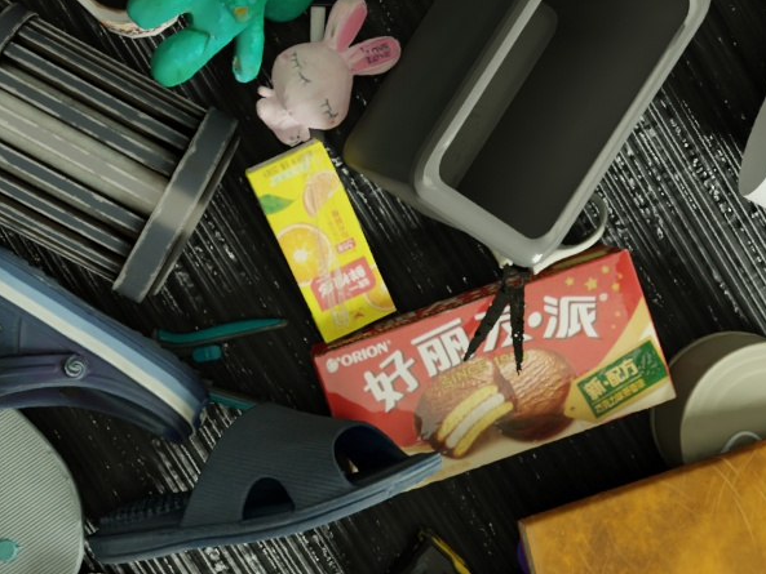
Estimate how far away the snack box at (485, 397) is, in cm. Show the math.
Edge pixels: (331, 414), (647, 305)
Real size ≈ 23.9 cm
Size in the image = √((647 - 331)² + (414 - 305)²) = 334 px
Focal length ≈ 1190 px
Distance = focal length · real size / size in the image = 1190 · 23.9 / 334 = 85.2 cm
